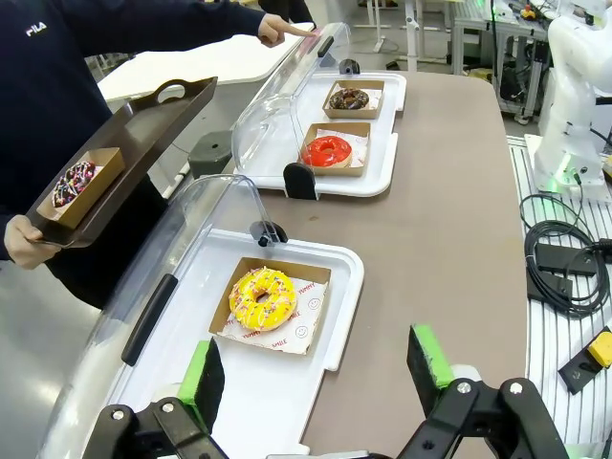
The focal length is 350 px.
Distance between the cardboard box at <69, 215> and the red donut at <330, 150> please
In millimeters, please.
My estimate is 472mm.
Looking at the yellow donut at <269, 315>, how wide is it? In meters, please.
0.091m or so.
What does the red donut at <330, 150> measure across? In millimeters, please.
Something like 84mm.
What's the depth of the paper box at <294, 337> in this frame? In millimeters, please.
Depth: 450mm.
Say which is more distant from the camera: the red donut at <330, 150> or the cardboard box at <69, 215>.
Farther: the red donut
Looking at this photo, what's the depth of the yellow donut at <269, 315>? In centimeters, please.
That's 44.8cm.
